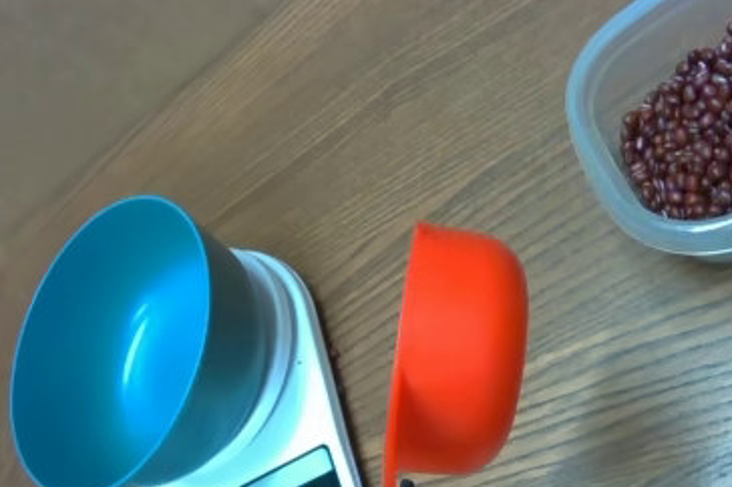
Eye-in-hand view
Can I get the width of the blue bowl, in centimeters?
16.4 cm.
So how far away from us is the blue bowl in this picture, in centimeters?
42.6 cm.
